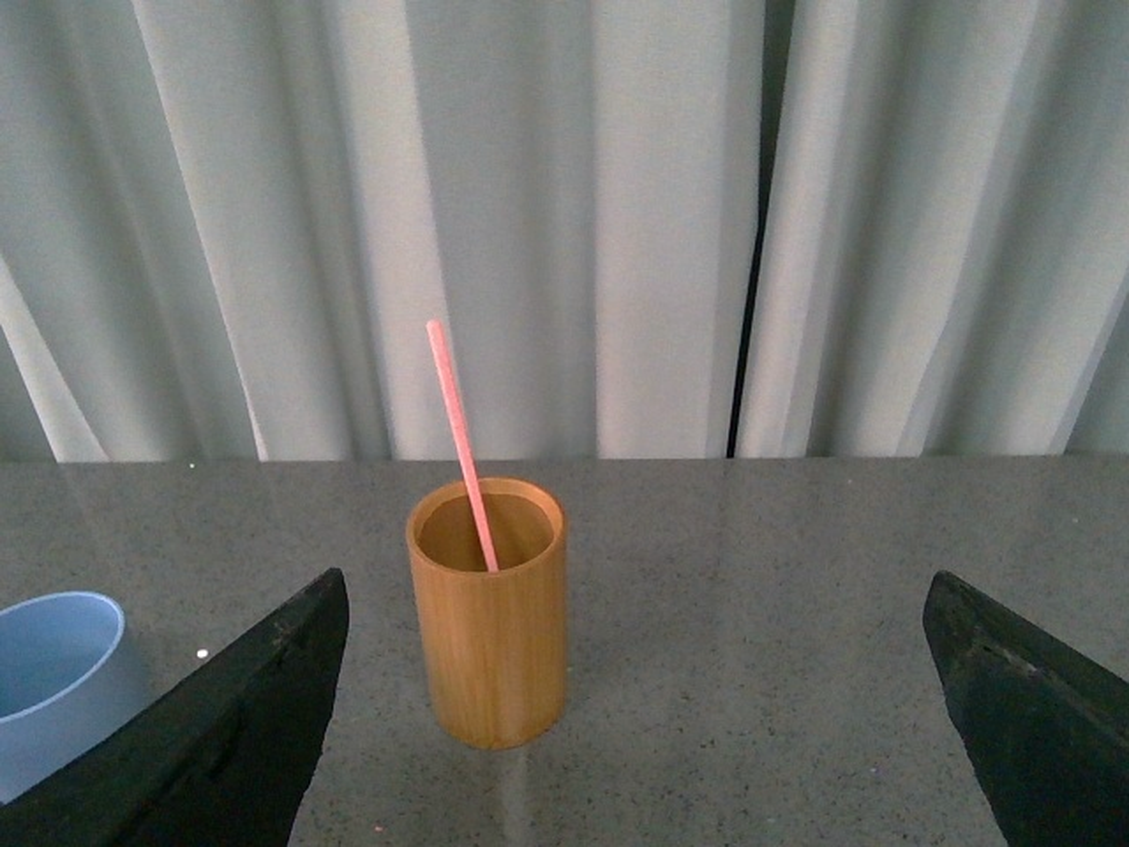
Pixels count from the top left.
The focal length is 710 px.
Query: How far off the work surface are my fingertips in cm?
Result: around 27.7 cm
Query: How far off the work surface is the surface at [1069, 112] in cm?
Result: around 29.0 cm
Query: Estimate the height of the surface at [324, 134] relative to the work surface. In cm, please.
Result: around 27.7 cm
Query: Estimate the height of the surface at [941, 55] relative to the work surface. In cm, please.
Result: around 33.0 cm
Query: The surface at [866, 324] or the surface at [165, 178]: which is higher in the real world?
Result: the surface at [165, 178]
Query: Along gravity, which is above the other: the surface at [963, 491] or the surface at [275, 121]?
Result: the surface at [275, 121]
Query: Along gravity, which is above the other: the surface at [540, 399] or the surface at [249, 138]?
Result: the surface at [249, 138]
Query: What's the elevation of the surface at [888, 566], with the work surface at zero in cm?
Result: around 0.0 cm
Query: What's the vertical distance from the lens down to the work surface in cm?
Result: around 34.6 cm
